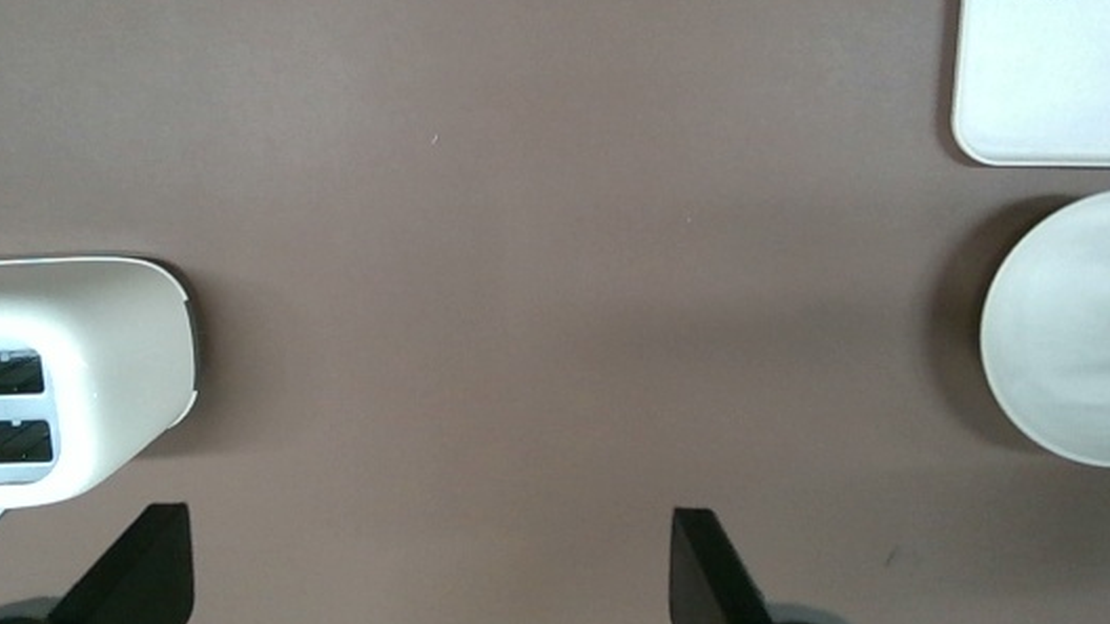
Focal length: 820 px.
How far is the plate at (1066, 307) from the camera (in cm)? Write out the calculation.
Physical size ≈ 18.6 cm
Edges: (1063, 209), (1063, 456)
Size in the image = 456 − 209 = 247 px
Distance from the camera = focal length × physical size ÷ size in the image = 820 × 18.6 ÷ 247 = 61.7 cm
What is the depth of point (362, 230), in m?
0.60
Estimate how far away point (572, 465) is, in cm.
62.5
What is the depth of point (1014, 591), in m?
0.63
